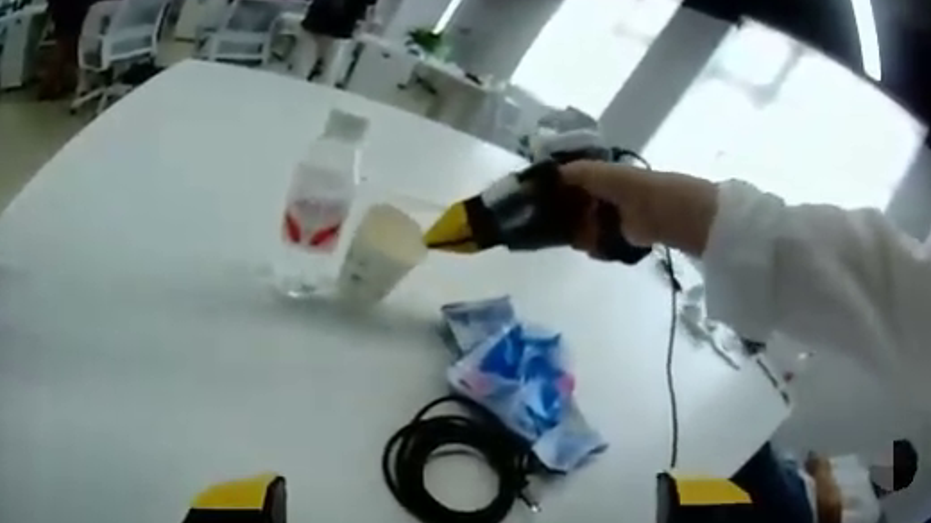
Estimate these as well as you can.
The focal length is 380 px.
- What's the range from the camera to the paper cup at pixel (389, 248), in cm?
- 33 centimeters
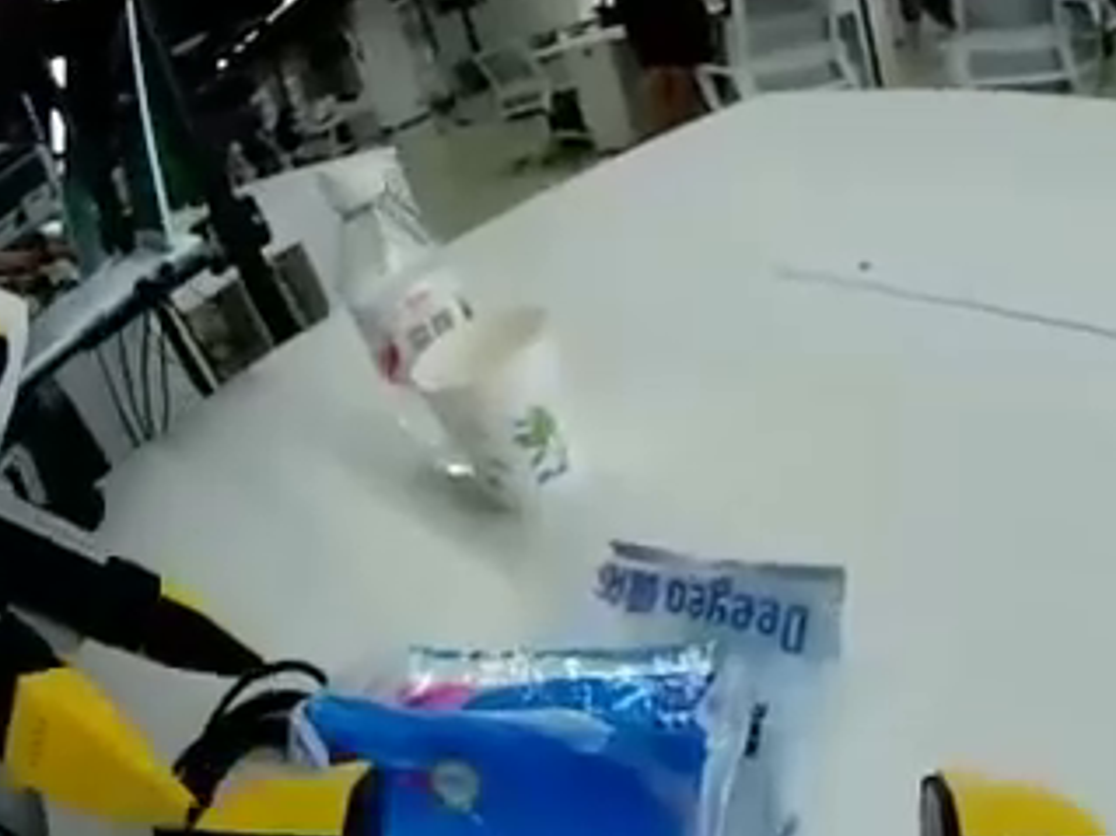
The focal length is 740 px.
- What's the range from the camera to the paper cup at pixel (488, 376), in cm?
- 31 centimeters
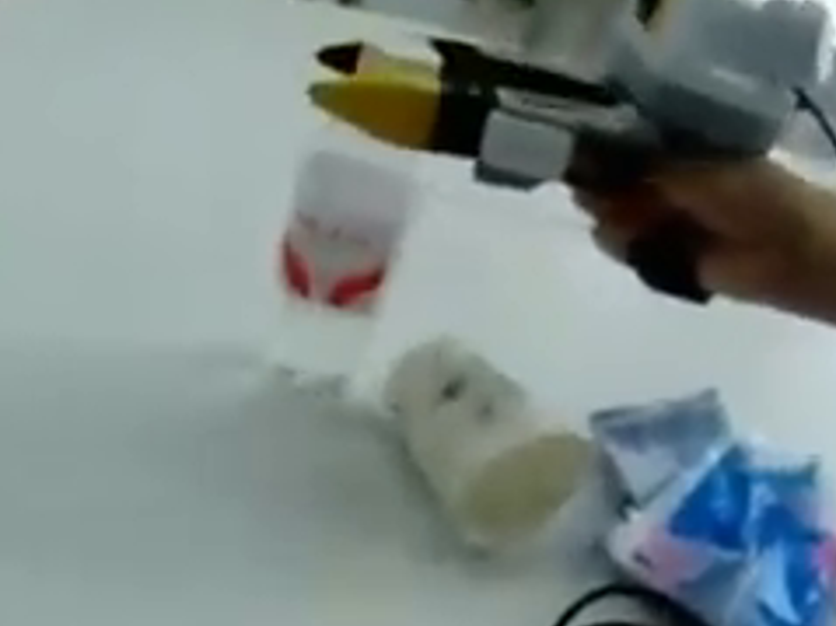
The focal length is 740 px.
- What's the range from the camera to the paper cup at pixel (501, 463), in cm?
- 30 centimeters
